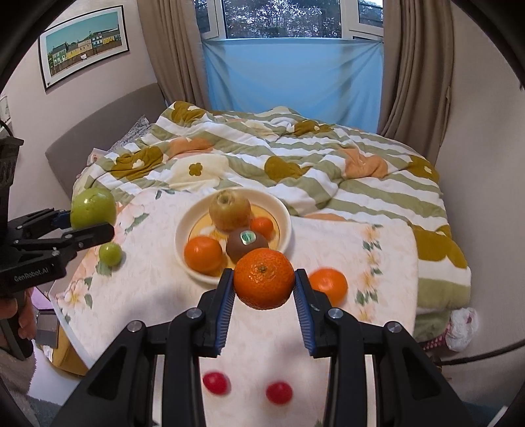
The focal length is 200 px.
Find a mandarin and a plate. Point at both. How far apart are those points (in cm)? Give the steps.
Mandarin: at (263, 275), depth ≈ 10.3 cm
Plate: at (265, 205), depth ≈ 37.7 cm
Difference across the image ≈ 6.2 cm
Depth difference = 37.7 - 10.3 = 27.4 cm
Distance = sqrt(difference across the image^2 + depth difference^2) = sqrt(6.2^2 + 27.4^2) = 28.1 cm
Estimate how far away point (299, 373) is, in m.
0.201
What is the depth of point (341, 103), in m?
1.153
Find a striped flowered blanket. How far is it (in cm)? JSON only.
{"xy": [325, 171], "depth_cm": 68.5}
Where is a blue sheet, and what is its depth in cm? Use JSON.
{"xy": [328, 80], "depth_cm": 106.4}
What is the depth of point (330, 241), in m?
0.333
